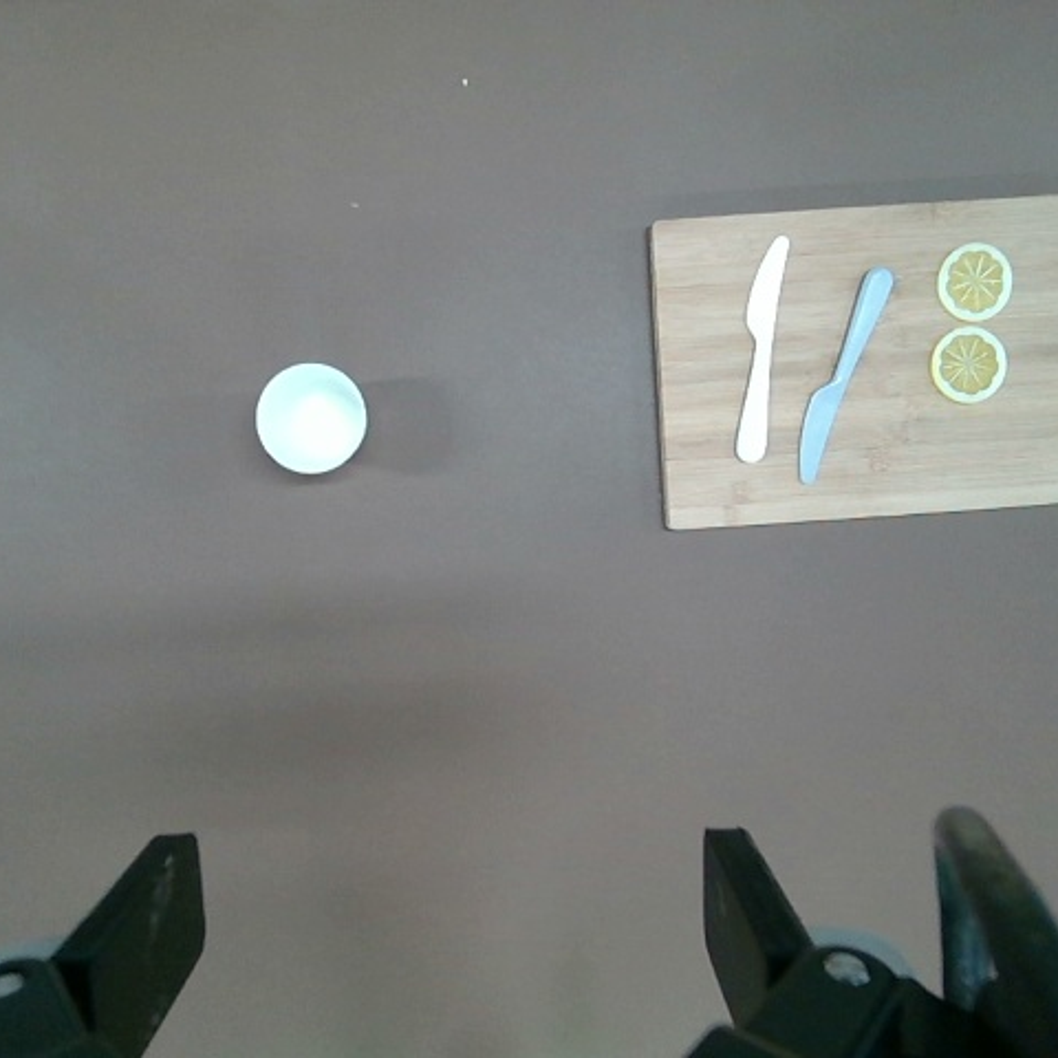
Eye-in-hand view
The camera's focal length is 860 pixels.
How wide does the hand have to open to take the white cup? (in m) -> ~0.076 m
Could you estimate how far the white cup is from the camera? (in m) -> ~0.601 m
